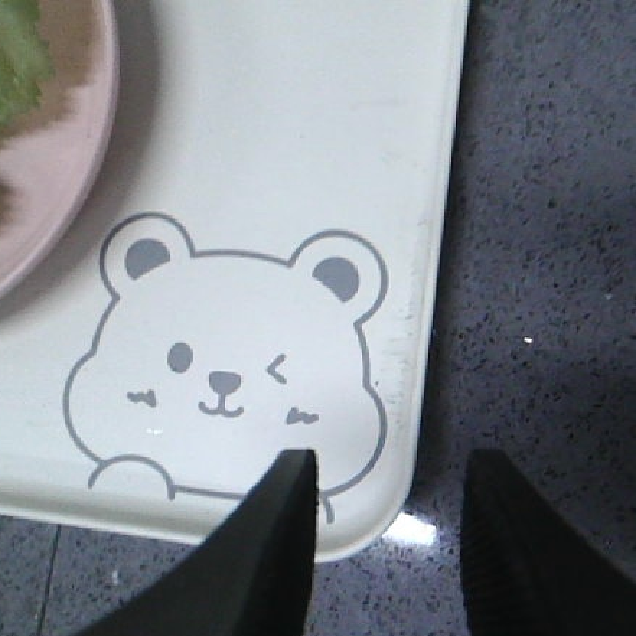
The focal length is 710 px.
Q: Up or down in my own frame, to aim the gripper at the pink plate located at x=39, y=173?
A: Up
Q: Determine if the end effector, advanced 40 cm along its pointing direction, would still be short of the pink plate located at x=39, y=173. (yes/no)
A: No
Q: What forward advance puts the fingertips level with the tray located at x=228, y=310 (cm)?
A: 13.6 cm
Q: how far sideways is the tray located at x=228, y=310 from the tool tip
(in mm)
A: 57 mm to the left
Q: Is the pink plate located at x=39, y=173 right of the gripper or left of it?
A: Left
